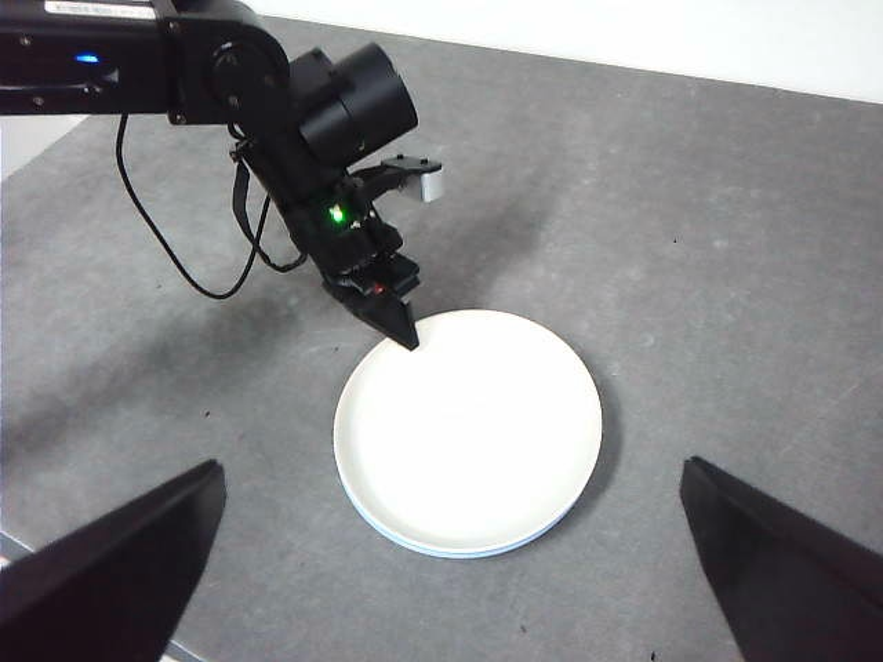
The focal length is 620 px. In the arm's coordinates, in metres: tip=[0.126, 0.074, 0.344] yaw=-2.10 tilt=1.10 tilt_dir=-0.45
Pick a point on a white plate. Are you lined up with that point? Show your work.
White plate: pixel (469, 421)
Going straight down, the gripper lands: below the picture
Offset right in the picture ≈ -0.035 m
Offset up in the picture ≈ 0.218 m
Picture right, in the arm's axes = (cos(yaw), sin(yaw)) = (cos(-2.10), sin(-2.10)) = (-0.505, -0.863)
Picture up, in the arm's axes = (-sin(yaw), cos(yaw)) = (0.863, -0.505)
Move = offset right * picture right + offset up * picture up = -0.035 * (-0.505, -0.863) + 0.218 * (0.863, -0.505) = (0.206, -0.080) m
Target = tip + move = (0.126, 0.074) + (0.206, -0.080) = (0.332, -0.006) m
Length of the move = sqrt(0.206^2 + (-0.080)^2) = 0.221 m
Lined up (within 0.02 m)? 0.221 >= 0.02, so no
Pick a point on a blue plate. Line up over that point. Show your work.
Blue plate: pixel (455, 550)
Going straight down, the gripper lands: below the picture
Offset right in the picture ≈ -0.044 m
Offset up in the picture ≈ 0.110 m
Picture right, in the arm's axes = (cos(yaw), sin(yaw)) = (cos(-2.10), sin(-2.10)) = (-0.505, -0.863)
Picture up, in the arm's axes = (-sin(yaw), cos(yaw)) = (0.863, -0.505)
Move = offset right * picture right + offset up * picture up = -0.044 * (-0.505, -0.863) + 0.110 * (0.863, -0.505) = (0.117, -0.018) m
Target = tip + move = (0.126, 0.074) + (0.117, -0.018) = (0.243, 0.056) m
Length of the move = sqrt(0.117^2 + (-0.018)^2) = 0.118 m
Lined up to begin with (within 0.02 m)? 0.118 >= 0.02, so no
